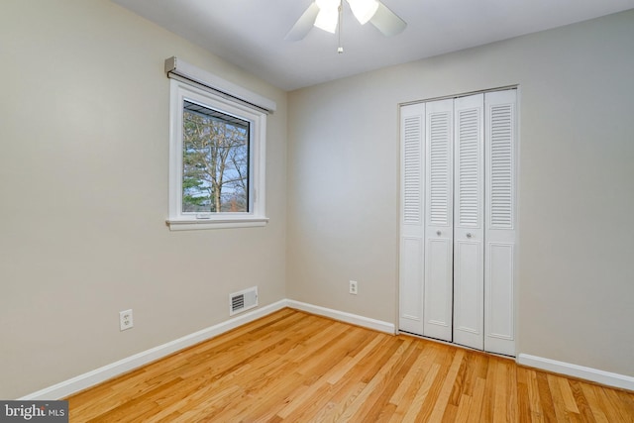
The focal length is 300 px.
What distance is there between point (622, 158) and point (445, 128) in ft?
3.69

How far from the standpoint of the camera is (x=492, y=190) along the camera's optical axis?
236 cm

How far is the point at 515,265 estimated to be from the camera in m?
2.29

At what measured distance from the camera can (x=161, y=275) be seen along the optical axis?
2.25 meters

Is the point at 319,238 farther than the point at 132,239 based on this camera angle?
Yes

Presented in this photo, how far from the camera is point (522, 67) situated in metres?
2.23

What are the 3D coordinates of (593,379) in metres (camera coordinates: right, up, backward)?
(1.82, -1.10, -1.98)

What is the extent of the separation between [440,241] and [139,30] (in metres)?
2.78

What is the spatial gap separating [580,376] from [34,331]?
132 inches

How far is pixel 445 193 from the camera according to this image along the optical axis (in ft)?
8.39

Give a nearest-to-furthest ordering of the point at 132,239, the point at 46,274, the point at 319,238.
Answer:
1. the point at 46,274
2. the point at 132,239
3. the point at 319,238

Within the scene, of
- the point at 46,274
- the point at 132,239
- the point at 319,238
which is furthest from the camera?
the point at 319,238

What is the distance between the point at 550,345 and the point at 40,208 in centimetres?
334

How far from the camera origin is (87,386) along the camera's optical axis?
1.84 metres

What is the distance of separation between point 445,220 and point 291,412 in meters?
1.84

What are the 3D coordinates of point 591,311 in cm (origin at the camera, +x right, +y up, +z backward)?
(183, -67, -201)

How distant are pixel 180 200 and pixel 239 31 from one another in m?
1.35

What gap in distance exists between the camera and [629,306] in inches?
75.4

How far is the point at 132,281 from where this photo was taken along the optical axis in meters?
2.08

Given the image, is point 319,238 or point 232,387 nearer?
point 232,387

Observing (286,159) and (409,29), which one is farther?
(286,159)

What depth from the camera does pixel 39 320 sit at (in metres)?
1.68

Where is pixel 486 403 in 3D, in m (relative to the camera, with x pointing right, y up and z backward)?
(0.99, -1.12, -1.76)
